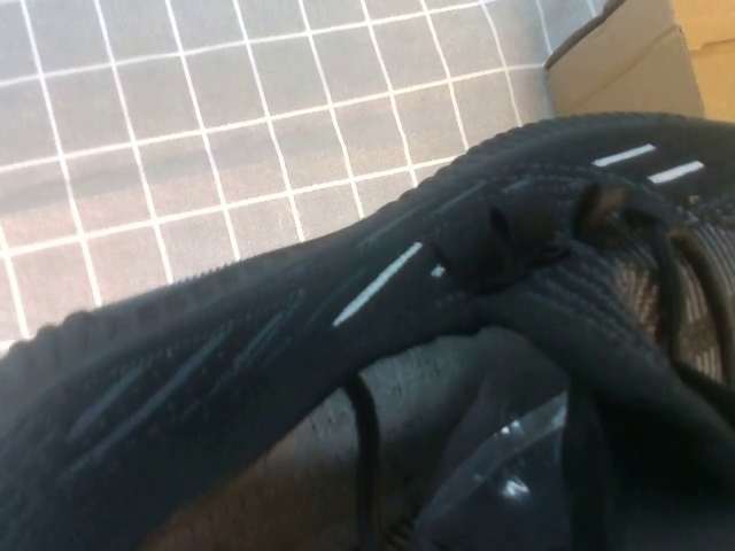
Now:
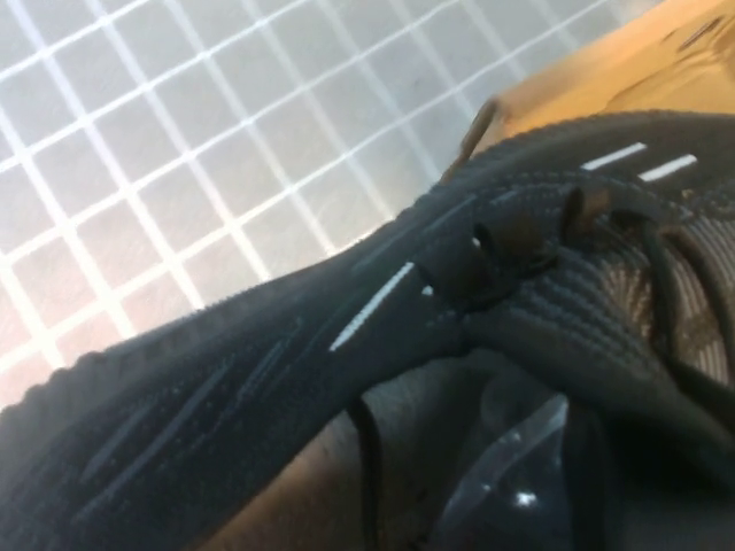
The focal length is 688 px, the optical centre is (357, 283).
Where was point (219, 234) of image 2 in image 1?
[361, 25]
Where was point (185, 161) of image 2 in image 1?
out of view
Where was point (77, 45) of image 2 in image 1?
out of view
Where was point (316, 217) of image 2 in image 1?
[446, 43]
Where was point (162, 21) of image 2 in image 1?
out of view
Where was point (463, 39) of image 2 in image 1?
out of view
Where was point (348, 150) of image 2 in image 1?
out of view
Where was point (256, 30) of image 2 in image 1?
out of view
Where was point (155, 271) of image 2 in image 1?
[297, 34]
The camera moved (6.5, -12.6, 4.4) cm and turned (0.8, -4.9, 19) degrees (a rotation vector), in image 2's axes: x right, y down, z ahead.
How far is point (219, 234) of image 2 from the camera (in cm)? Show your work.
Same point in image 1: (361, 25)
Lens distortion: small
Without the rotation = (361, 25) rotated by (-0.8, 4.9, -19) degrees = (336, 39)
Shift in y = 39 - 234 = -195 px
Pixels from centre = 39 - 283 = -244 px
Depth = (focal length × move down - pixels from centre × move ahead) / shift = (688 × (-12.6) - (-244) × 4.4) / (-195) = (-8668.8 - (-1073.6)) / (-195) = -7595.2 / (-195) = 38.9 cm
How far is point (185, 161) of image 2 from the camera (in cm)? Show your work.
Same point in image 1: out of view, so can't triangulate
Estimated depth ≈ 39.8 cm
